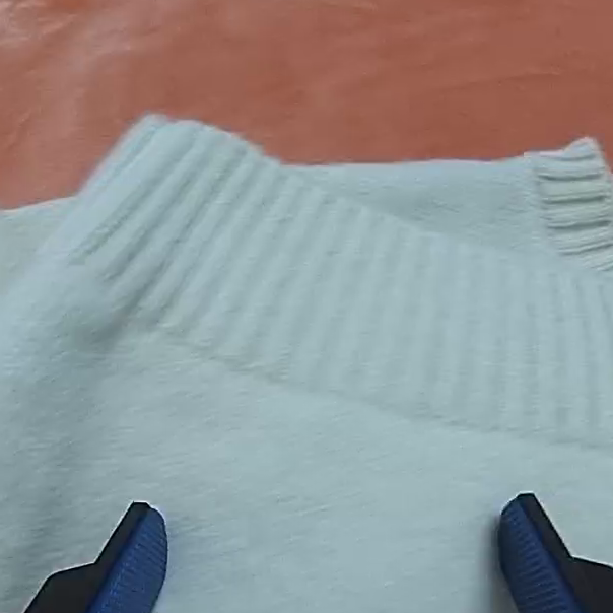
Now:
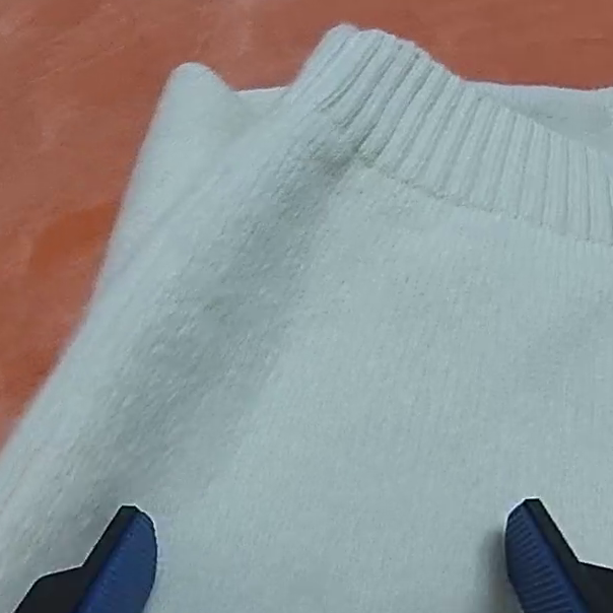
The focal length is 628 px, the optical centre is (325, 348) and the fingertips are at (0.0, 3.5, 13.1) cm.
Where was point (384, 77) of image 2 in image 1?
[188, 191]
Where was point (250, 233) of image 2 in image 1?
out of view
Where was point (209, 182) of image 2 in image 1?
out of view
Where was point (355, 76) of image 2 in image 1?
[141, 197]
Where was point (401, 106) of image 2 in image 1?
[209, 229]
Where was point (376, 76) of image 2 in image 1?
[175, 191]
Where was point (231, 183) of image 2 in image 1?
out of view
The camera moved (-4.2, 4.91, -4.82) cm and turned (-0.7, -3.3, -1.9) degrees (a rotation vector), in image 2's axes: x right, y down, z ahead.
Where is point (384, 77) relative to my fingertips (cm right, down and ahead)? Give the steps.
Match in image 1: (188, 191)
Lens distortion: noticeable, but triangulation still works here
Corrected for the turn = (188, 191) rotated by (0.7, 3.3, 1.9) degrees = (230, 181)
Parallax in x = 230 - 384 = -154 px
Pixels from centre = 230 - 325 = -95 px
Depth = (focal length · move right - pixels from centre · move ahead) / parallax = (628 · (-4.2) - (-95) · (-4.82)) / (-154) = (-2637.6 - 457.9) / (-154) = -3095.5 / (-154) = 20.1 cm
Right of the camera ≈ 2.0 cm
Down from the camera ≈ -9.3 cm
From the fingertips = (right, down, depth) - fingertips = (2.0, -9.3, 20.1) - (0.0, 3.5, 13.1) = (2.0, -12.8, 7.0) cm
Between the fingers? no
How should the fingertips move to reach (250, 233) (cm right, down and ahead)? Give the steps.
Match in image 1: out of view, so can't triangulate
Estimated depth ≈ 15.6 cm
Right of the camera = (x - centre x) · depth / focal length = (250 - 325) · 15.6 / 628 = -1.9 cm
Down from the camera = (y - centre y) · depth / focal length = (233 - 348) · 15.6 / 628 = -2.9 cm
From the fingertips = (right, down, depth) - fingertips = (-1.9, -2.9, 15.6) - (0.0, 3.5, 13.1) = (-1.9, -6.4, 2.5) cm
Between the fingers? no
